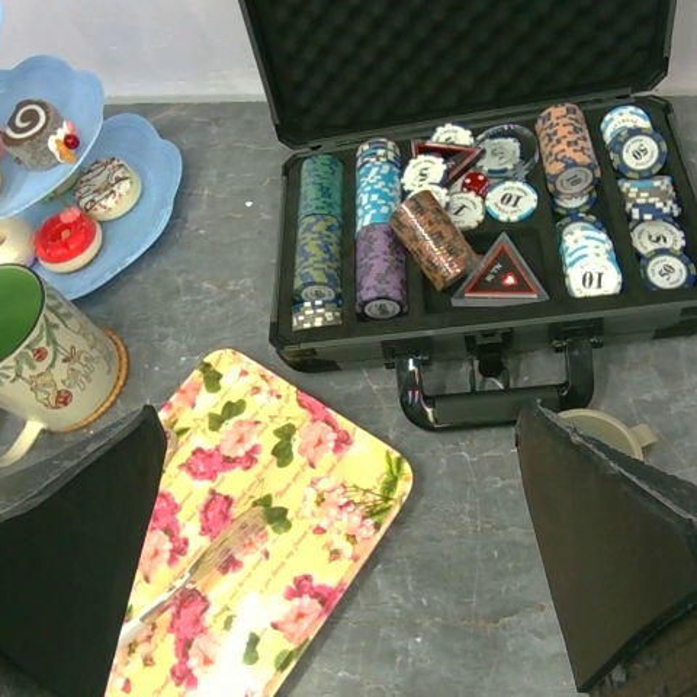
If you slide a card upward over the picture from the bottom, which of the swirl cake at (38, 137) or the green-lined mug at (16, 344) disappears later?
Answer: the swirl cake
Which image half, left or right, should the arm drop a lid in so it is on the other side from the swirl cake?
Answer: right
Left or right: which direction should I push the swirl cake to widen its gap from the photo's centre line?
Answer: left
